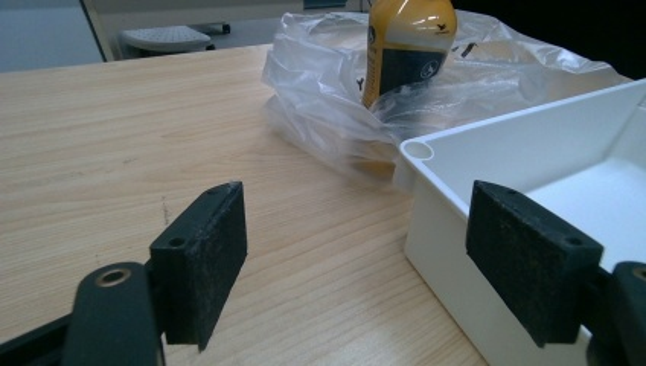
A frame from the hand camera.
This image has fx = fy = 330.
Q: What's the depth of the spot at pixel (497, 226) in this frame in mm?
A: 87 mm
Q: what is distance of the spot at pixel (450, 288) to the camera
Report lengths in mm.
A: 188 mm
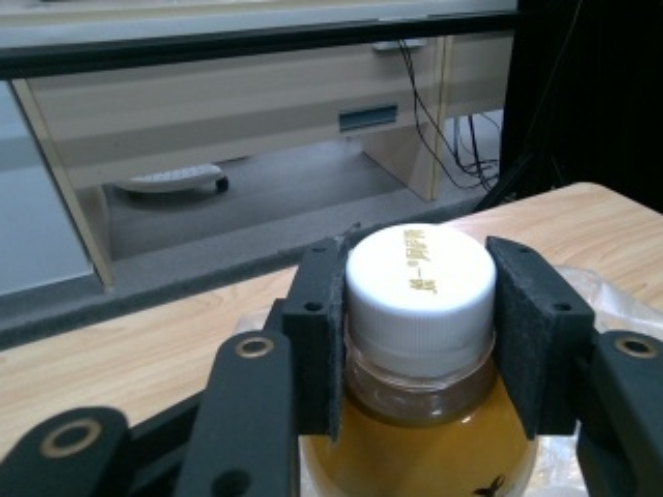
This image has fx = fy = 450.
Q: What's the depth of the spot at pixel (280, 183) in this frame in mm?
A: 1929 mm
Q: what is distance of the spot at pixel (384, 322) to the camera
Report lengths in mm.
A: 78 mm
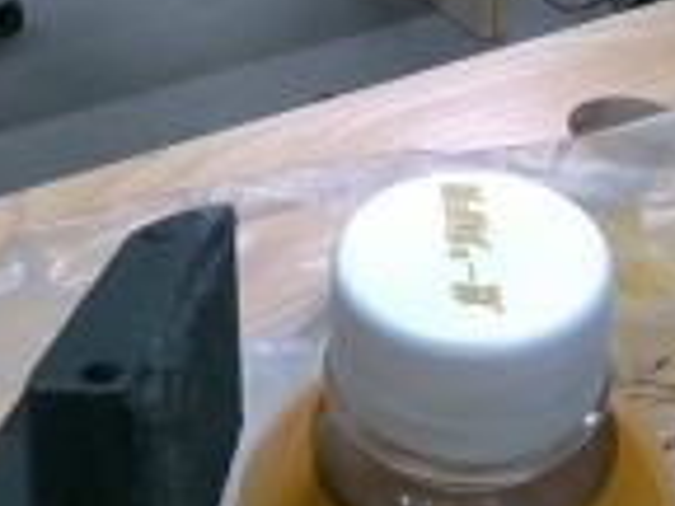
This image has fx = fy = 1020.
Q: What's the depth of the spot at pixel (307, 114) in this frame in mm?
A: 446 mm
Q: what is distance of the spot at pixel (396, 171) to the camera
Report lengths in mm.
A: 282 mm
